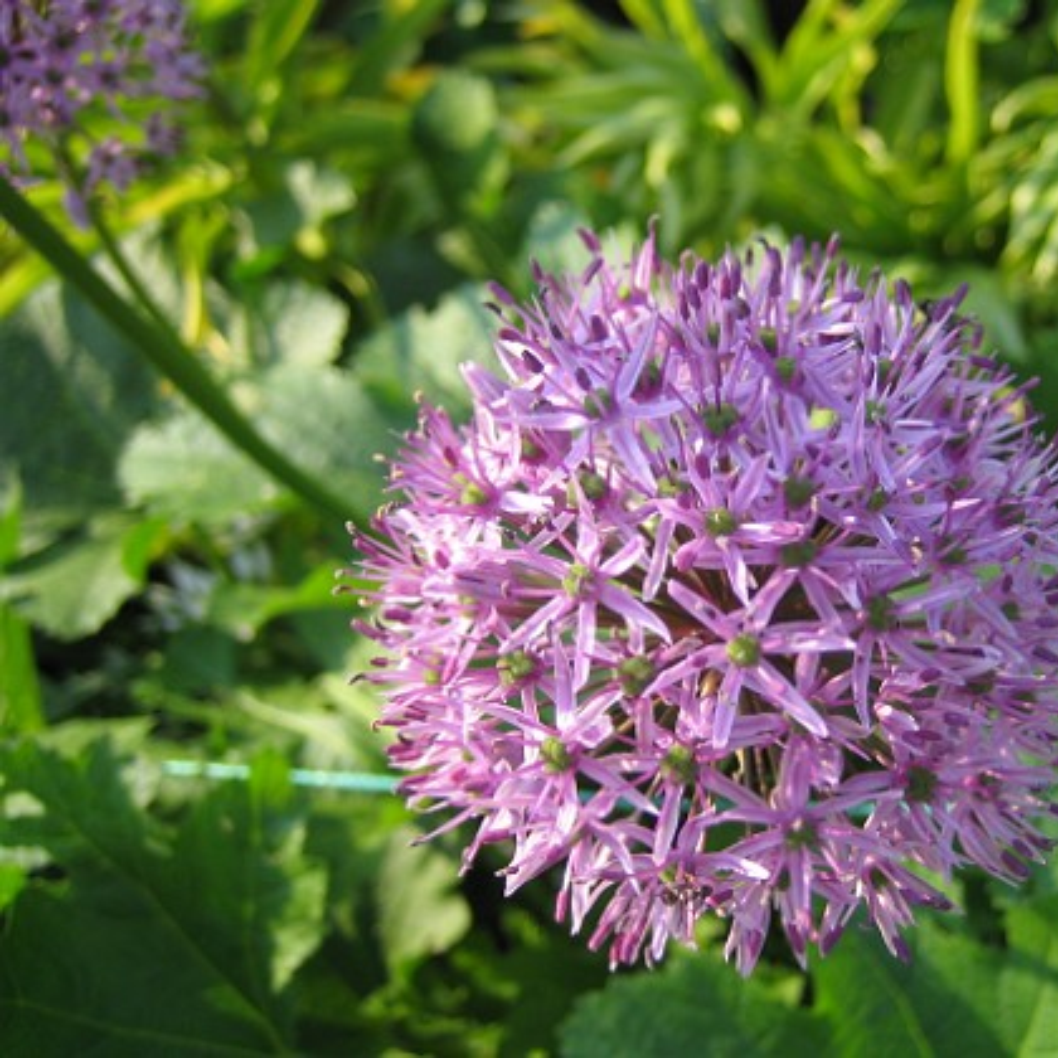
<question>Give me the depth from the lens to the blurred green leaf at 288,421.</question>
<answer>46.2cm</answer>
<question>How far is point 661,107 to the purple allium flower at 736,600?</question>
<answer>27.1cm</answer>
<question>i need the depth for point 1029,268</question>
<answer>54.0cm</answer>
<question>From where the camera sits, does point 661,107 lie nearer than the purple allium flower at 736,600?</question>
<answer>No</answer>
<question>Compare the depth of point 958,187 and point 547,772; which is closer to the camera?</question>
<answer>Point 547,772</answer>
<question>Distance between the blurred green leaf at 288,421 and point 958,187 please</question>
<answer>18.3cm</answer>
